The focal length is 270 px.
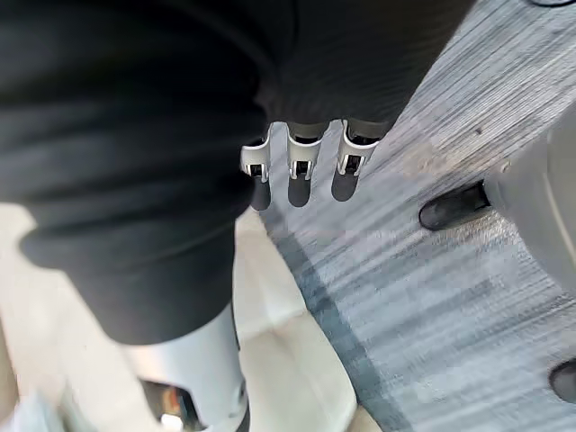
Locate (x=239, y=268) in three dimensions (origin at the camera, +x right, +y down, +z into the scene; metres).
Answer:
(-0.077, 0.076, 0.501)

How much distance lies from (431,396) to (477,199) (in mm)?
401

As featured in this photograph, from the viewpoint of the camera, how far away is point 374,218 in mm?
595

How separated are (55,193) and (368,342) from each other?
0.661 metres

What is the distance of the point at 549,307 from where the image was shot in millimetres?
467

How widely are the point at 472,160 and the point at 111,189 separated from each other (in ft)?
2.002

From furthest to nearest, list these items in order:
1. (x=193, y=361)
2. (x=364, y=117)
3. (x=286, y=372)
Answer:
(x=286, y=372) → (x=364, y=117) → (x=193, y=361)

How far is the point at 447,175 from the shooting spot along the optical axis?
0.527 meters

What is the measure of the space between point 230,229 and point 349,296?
60.1 cm

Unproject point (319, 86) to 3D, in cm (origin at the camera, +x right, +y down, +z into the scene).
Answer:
(1.0, -3.7, 7.3)

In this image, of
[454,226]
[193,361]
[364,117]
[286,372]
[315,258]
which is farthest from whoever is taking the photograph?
[315,258]

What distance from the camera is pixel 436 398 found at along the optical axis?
550mm

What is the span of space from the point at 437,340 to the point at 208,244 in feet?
2.057

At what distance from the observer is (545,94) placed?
0.455m

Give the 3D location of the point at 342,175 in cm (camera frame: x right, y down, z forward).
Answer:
(3.4, -3.0, 15.5)

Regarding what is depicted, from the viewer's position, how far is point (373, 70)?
7.0 centimetres

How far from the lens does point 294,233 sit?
68.6cm

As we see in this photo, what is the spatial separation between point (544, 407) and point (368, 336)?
1.036 ft

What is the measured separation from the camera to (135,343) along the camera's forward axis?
64 millimetres

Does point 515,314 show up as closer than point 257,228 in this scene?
Yes

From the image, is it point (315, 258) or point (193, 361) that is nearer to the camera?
point (193, 361)

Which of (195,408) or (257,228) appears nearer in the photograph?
(195,408)

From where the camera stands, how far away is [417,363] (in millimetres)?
565
